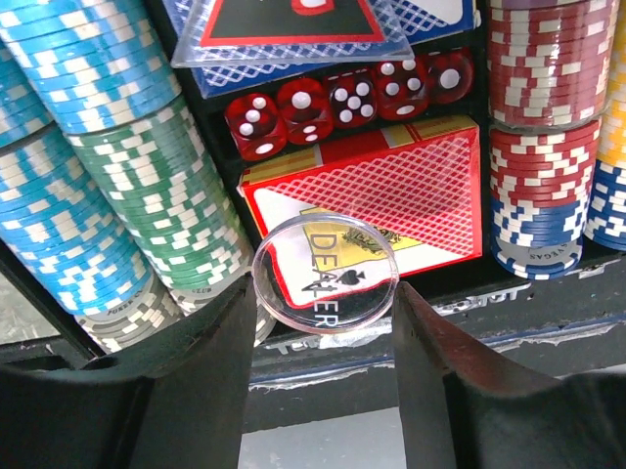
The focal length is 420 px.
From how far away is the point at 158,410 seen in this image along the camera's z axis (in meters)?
0.068

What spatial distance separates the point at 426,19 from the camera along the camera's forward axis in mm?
129

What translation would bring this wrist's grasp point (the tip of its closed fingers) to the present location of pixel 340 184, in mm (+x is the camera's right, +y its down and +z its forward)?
(5, -38, 12)

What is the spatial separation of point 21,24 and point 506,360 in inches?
5.57

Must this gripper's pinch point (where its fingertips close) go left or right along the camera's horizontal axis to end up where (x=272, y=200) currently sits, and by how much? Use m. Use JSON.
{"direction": "left", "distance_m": 0.021}

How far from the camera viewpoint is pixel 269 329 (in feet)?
0.636

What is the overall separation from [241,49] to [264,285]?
0.075 metres

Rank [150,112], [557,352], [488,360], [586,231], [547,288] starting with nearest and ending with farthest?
[488,360], [150,112], [586,231], [547,288], [557,352]

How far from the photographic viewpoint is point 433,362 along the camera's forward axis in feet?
0.260

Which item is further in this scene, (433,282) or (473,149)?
(433,282)

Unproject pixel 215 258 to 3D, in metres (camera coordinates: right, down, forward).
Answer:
(-0.037, 0.009, 0.164)

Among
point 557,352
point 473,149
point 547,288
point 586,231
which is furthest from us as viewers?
point 557,352

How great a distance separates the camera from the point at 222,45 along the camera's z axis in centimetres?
12.2

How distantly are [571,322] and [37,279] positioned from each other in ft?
0.970

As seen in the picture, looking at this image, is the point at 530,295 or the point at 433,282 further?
the point at 530,295

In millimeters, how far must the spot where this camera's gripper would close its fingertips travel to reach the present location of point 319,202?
35

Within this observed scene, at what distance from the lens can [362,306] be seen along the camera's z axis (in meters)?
0.148

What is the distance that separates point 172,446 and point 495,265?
6.39 inches

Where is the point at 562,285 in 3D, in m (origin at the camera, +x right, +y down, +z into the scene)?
(0.152, 0.031, 0.245)

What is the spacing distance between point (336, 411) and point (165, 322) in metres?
0.162

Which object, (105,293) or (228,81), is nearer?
(228,81)

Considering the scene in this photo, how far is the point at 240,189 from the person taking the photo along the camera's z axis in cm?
16.0

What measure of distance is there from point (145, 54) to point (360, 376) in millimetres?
225

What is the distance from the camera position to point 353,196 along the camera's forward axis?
16.6 centimetres

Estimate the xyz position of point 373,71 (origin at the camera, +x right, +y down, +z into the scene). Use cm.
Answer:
(2.1, -5.6, 14.5)

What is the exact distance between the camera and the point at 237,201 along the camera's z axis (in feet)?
0.563

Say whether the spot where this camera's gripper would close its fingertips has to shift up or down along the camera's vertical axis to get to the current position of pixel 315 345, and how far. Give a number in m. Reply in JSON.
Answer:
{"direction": "down", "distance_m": 0.045}
